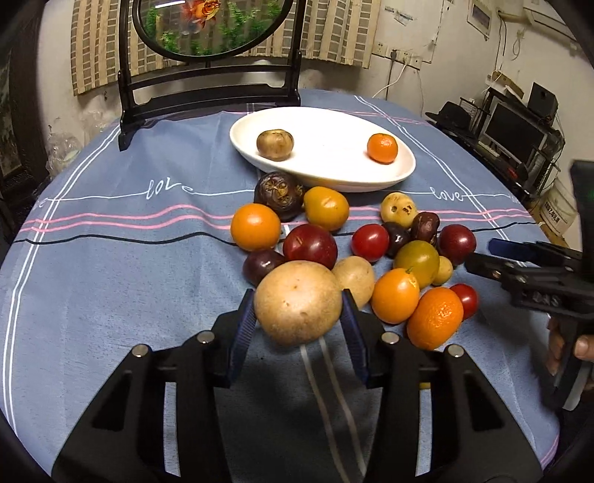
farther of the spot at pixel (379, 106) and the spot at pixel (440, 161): the spot at pixel (379, 106)
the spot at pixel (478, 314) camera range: 150 millimeters
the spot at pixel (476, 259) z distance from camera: 146 millimeters
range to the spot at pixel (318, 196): 190 millimeters
